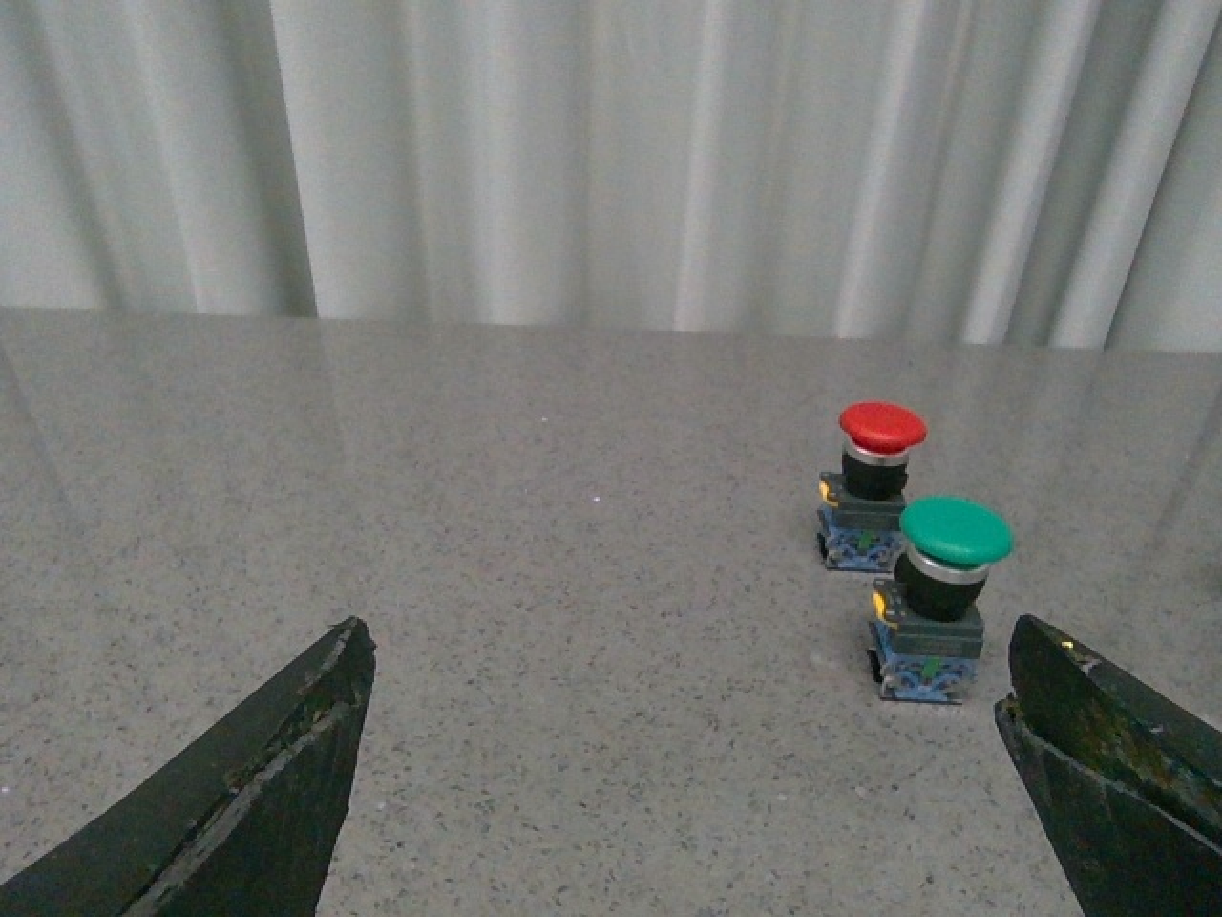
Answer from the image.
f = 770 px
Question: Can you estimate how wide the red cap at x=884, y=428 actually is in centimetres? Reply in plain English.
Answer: I'd estimate 3.7 cm.

